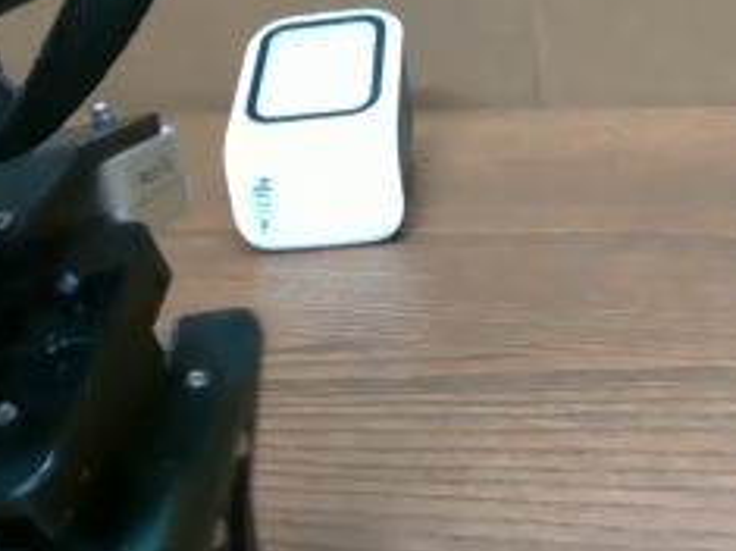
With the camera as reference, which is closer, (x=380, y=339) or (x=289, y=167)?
(x=380, y=339)

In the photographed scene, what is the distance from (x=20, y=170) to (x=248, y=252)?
1.044ft

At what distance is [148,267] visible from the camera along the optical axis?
20.3cm

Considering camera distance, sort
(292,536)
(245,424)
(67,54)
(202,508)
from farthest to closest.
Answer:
1. (292,536)
2. (245,424)
3. (202,508)
4. (67,54)

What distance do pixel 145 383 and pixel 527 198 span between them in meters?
0.362

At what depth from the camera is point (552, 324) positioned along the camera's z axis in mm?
439

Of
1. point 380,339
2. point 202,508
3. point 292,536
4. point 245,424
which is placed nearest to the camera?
point 202,508

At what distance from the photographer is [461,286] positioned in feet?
1.562

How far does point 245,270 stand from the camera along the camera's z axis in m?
0.522

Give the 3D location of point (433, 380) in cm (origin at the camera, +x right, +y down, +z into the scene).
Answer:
(2.7, 4.2, 42.0)

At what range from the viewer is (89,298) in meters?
0.195

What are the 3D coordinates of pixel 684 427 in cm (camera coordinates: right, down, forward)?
(11.5, 5.5, 37.1)

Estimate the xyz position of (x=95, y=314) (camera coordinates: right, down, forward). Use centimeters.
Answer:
(-5.0, 0.7, 19.0)

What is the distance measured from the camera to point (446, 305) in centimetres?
46.6

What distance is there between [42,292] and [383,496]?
19.8 centimetres

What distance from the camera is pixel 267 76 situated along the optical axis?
1.781 feet

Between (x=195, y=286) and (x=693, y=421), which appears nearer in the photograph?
(x=693, y=421)

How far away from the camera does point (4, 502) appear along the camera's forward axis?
16.5cm

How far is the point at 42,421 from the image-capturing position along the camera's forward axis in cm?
17.5

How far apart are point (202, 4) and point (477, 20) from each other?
0.197m

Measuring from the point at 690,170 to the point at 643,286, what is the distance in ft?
0.375

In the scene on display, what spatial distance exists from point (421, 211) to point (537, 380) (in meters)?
0.163

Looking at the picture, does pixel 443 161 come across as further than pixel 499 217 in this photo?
Yes
